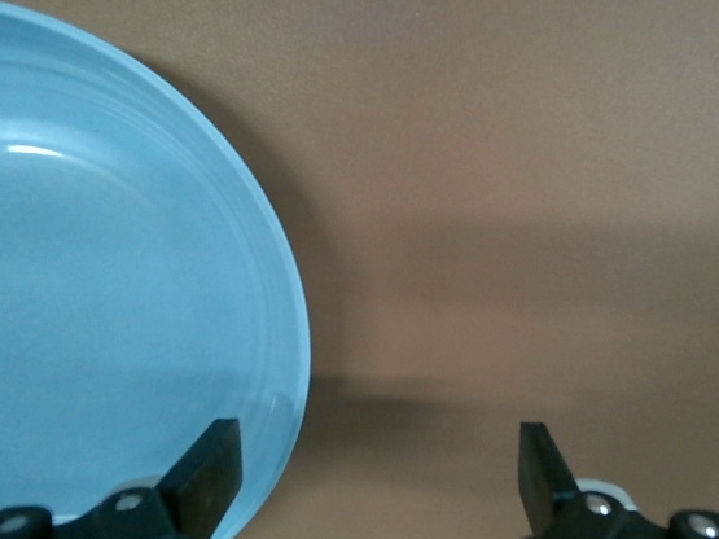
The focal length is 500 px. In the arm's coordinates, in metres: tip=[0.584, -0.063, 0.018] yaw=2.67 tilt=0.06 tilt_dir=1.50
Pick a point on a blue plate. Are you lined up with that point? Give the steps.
Blue plate: at (153, 319)
Spot straight below the gripper: (386, 405)
Offset right in the picture ≈ -0.079 m
Offset up in the picture ≈ 0.037 m
Picture right, in the arm's axes = (cos(yaw), sin(yaw)) = (cos(2.67), sin(2.67)) = (-0.891, 0.454)
Picture up, in the arm's axes = (-sin(yaw), cos(yaw)) = (-0.454, -0.891)
Move = offset right × picture right + offset up × picture up = -0.079 × (-0.891, 0.454) + 0.037 × (-0.454, -0.891) = (0.054, -0.069) m
Target = tip + move = (0.584, -0.063) + (0.054, -0.069) = (0.638, -0.132) m
Distance to move = √(0.054² + (-0.069)²) = 0.088 m
Lined up (within 0.02 m)? 0.088 ≥ 0.02, so no
